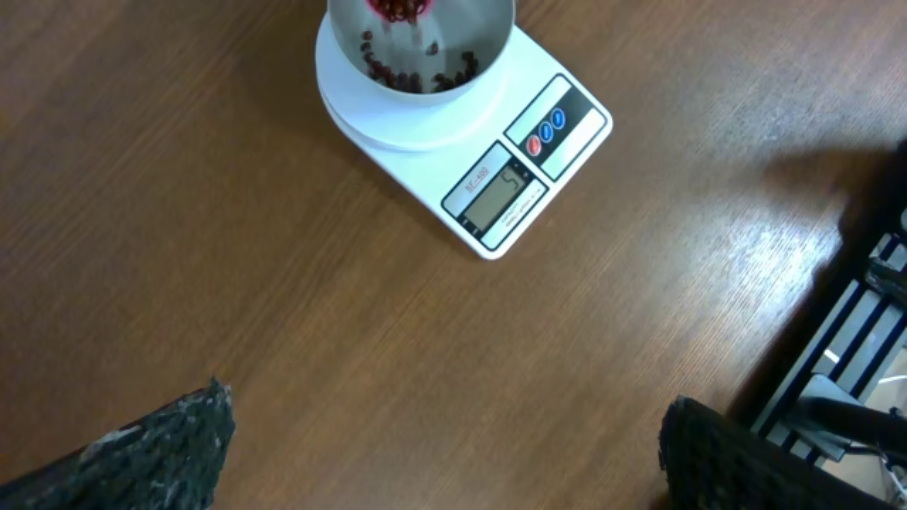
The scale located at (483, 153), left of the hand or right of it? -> right
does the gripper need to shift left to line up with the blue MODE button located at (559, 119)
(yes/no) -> no
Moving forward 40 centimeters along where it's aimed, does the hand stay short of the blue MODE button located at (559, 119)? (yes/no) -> no
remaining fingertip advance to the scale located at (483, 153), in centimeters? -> around 27.8 centimeters
